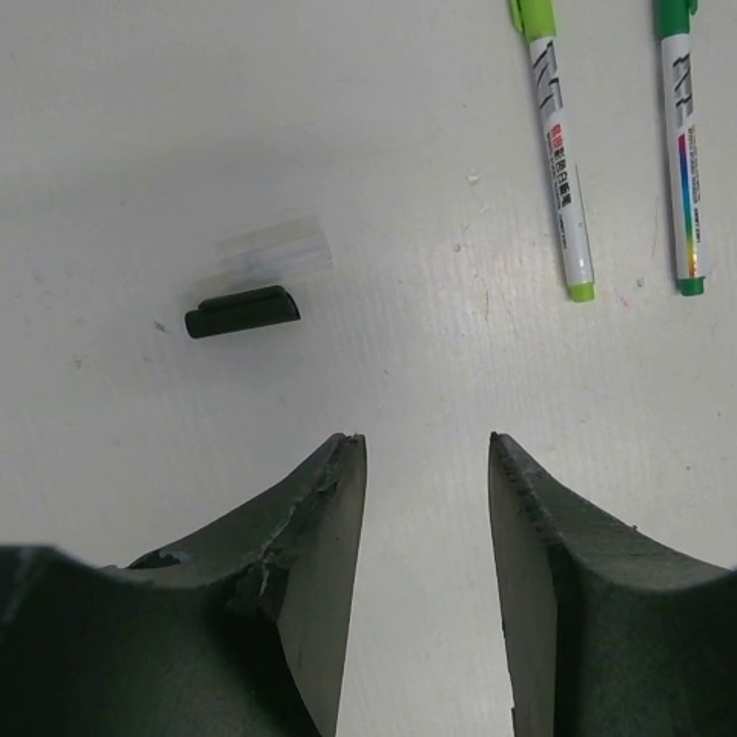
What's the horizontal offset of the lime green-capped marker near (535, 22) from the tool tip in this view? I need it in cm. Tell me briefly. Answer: 3.9 cm right.
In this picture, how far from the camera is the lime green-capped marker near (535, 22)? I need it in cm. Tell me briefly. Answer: 22.2 cm or so.
